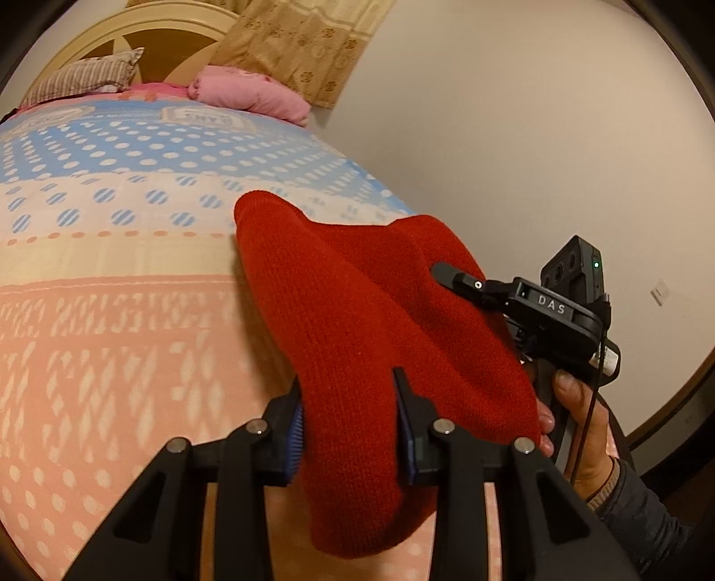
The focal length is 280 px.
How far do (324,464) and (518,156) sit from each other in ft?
5.116

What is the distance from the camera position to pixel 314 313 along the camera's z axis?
11.7 centimetres

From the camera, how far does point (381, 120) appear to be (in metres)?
1.556

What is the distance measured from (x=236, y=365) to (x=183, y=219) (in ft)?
0.609

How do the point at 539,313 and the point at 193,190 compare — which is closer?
the point at 539,313

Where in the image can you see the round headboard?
(148, 40)

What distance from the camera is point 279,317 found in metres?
0.123

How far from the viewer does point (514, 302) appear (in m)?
0.147

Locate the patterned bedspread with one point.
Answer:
(111, 322)

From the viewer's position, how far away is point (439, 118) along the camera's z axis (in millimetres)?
1305

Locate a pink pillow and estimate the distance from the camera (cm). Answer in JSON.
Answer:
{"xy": [250, 91], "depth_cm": 79.6}

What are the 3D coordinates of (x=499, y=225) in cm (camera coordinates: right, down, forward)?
(79.3, -42.6, 124.2)

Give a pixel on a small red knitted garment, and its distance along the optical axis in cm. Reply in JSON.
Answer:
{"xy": [357, 322], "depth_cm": 11.6}

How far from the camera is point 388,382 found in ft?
0.329

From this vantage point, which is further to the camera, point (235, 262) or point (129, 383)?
point (235, 262)

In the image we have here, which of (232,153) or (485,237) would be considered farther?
(485,237)

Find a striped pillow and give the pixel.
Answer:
[80,77]

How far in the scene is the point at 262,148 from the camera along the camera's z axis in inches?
21.27

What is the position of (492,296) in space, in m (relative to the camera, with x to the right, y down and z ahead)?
(0.095, -0.006, 0.164)

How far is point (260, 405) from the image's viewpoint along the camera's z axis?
0.521 feet

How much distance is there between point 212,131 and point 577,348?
2.487 feet

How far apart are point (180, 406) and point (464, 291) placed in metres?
0.198
